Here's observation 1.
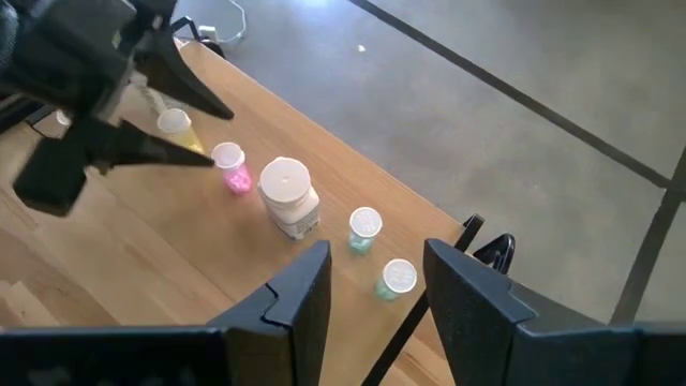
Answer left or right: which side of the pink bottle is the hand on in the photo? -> right
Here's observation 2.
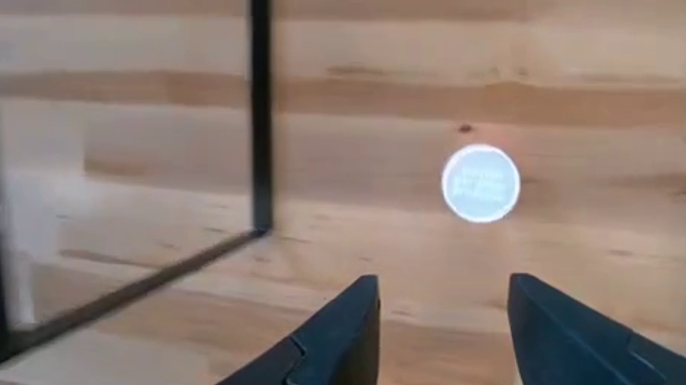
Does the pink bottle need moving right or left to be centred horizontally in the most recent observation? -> left
